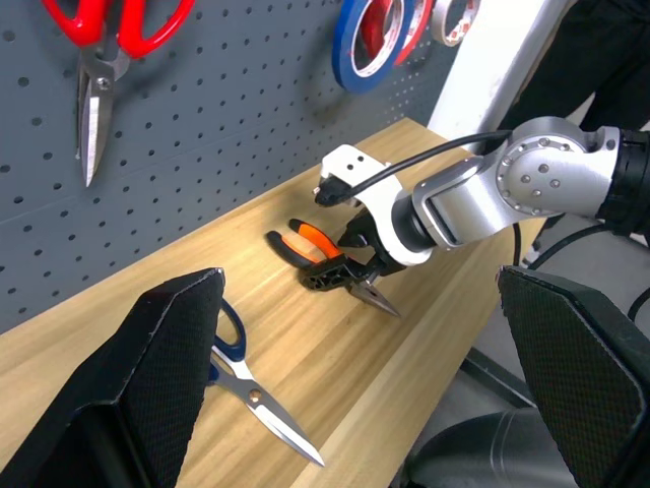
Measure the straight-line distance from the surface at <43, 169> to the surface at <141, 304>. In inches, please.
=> 9.2 inches
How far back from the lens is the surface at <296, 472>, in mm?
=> 270 millimeters
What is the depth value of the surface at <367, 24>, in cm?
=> 39.2 centimeters
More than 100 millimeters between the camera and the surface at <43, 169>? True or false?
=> true
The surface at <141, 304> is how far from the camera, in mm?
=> 77 millimeters
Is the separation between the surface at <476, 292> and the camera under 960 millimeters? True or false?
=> true
